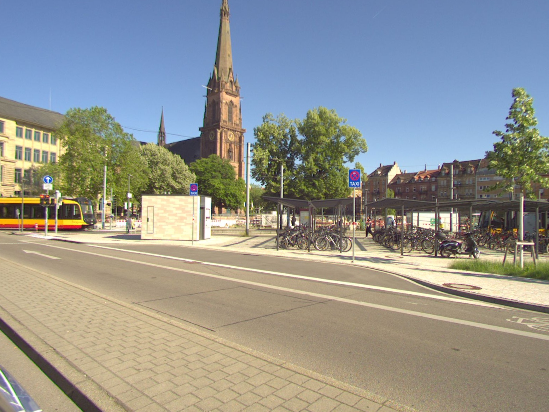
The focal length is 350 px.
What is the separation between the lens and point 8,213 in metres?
39.8

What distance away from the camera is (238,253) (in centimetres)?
1540

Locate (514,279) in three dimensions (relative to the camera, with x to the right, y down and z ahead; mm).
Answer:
(6465, 1913, 9281)

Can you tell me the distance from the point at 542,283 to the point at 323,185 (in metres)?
53.4

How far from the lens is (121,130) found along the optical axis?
66047 mm

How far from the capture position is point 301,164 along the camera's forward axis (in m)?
61.1

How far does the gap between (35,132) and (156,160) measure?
25.4 metres

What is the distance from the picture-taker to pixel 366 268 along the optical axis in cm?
1079

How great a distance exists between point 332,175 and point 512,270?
50.8 meters

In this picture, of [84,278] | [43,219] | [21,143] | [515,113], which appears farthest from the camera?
[21,143]

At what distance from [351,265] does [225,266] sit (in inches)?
163

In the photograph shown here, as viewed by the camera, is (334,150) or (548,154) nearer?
(548,154)

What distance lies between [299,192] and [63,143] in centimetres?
4423

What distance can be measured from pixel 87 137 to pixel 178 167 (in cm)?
1797

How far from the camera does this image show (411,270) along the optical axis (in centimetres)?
1063

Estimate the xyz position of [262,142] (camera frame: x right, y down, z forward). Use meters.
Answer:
(-2.04, -11.07, 63.29)

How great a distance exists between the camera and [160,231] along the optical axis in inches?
885

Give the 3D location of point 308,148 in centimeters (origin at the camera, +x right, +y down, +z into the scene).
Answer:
(637, -1047, 6635)

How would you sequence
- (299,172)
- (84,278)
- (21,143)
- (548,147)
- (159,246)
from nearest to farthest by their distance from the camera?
(84,278), (548,147), (159,246), (299,172), (21,143)

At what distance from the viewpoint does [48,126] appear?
252ft

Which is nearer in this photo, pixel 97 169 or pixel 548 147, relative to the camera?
pixel 548 147

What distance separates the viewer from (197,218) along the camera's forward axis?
2239cm

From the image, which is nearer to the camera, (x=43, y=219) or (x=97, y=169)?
(x=43, y=219)
